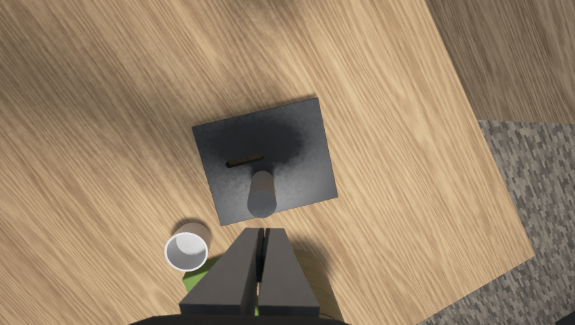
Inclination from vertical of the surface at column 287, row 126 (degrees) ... 90 degrees
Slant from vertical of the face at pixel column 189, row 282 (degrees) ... 89 degrees
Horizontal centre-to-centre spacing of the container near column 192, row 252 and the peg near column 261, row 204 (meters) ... 0.098 metres
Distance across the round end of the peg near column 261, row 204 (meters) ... 0.021 metres
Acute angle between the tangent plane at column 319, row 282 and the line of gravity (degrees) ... 0 degrees
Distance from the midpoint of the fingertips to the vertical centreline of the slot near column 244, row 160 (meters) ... 0.023 metres
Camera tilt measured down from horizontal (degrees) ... 78 degrees
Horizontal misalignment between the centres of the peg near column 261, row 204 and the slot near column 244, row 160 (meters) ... 0.026 metres
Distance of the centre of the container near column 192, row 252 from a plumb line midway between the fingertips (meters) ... 0.104 metres
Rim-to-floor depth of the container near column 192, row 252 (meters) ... 0.024 metres
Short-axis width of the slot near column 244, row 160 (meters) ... 0.007 metres
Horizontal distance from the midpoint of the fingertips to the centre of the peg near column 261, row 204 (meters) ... 0.007 metres
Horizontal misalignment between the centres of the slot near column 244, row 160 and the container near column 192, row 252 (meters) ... 0.103 metres
